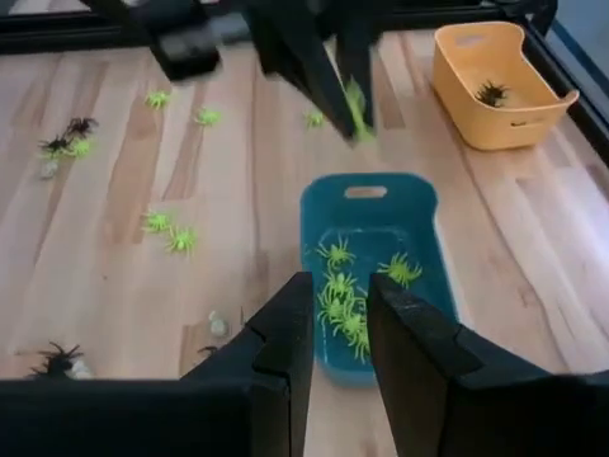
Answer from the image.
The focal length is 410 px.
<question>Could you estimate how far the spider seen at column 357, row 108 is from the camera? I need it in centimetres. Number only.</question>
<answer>20.0</answer>
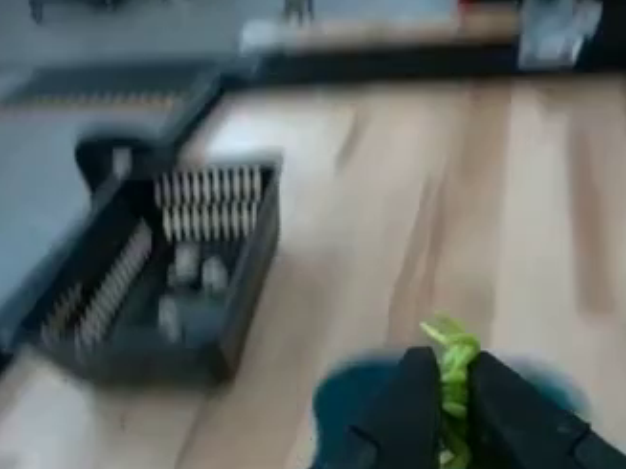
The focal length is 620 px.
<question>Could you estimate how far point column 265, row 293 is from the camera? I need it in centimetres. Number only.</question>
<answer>37.9</answer>
